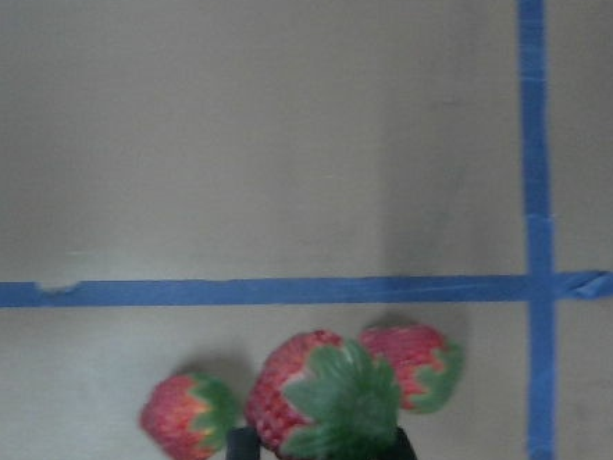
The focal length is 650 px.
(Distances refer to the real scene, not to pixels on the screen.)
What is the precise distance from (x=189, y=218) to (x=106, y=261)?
0.036 meters

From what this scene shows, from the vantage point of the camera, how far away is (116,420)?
24.5cm

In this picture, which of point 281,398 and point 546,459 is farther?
point 546,459

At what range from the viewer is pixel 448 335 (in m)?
0.244

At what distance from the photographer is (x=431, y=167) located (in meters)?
0.241

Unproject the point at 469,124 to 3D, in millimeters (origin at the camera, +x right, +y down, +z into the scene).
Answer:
(59, -39, 240)

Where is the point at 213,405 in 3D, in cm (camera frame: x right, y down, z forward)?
(-3.2, 6.0, 22.1)

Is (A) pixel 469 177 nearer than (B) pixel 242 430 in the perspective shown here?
No

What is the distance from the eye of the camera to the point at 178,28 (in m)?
0.237

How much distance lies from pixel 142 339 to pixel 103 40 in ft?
0.372

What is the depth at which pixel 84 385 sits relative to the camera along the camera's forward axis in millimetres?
244

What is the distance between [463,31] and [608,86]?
56 mm

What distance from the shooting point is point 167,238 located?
24.1cm

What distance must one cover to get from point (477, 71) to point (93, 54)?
5.57 inches

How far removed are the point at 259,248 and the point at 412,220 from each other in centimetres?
5.8

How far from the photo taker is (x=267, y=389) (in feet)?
0.506

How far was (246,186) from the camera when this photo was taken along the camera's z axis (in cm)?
24.0

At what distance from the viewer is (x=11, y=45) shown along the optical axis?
9.33 inches

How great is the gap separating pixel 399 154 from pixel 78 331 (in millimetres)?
139

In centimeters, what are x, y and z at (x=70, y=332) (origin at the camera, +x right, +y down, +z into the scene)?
(-9.1, 4.0, 24.2)
